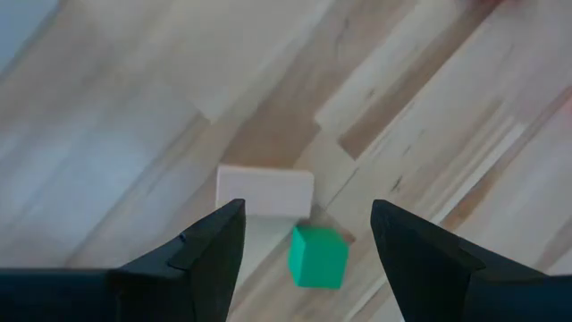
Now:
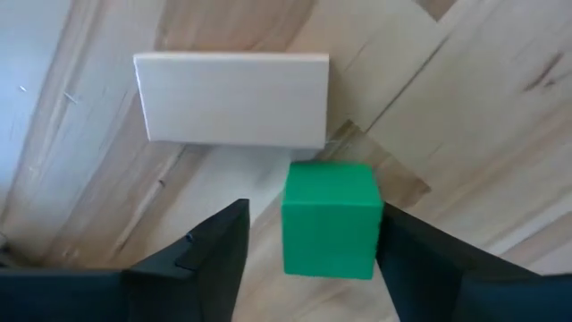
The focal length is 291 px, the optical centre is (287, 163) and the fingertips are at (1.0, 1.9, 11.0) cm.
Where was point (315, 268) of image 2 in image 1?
[312, 281]
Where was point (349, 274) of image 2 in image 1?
[329, 284]
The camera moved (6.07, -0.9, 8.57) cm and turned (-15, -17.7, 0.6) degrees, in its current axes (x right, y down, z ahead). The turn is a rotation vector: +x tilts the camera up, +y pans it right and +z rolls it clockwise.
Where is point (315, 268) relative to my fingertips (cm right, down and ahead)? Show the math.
In image 1: (312, 281)
Lens distortion: small
Without the rotation = (312, 281) rotated by (15, 17.7, -0.6) degrees = (404, 203)
Disparity in x = 404 − 315 = 89 px
Pixels from centre = 404 − 287 = 117 px
Depth = (focal length × move right − pixels from centre × move ahead) / disparity = (291 × 6.07 − 117 × 8.57) / 89 = (1766.37 − 1002.69) / 89 = 763.68 / 89 = 8.6 cm
Right of the camera = (x − centre x) × depth / focal length = (315 − 287) × 8.6 / 291 = 0.8 cm
Down from the camera = (y − centre y) × depth / focal length = (268 − 163) × 8.6 / 291 = 3.1 cm
Offset = (right, down, depth) − fingertips = (0.8, 3.1, 8.6) − (1.0, 1.9, 11.0) = (-0.2, 1.2, -2.4) cm
Between the fingers? maybe
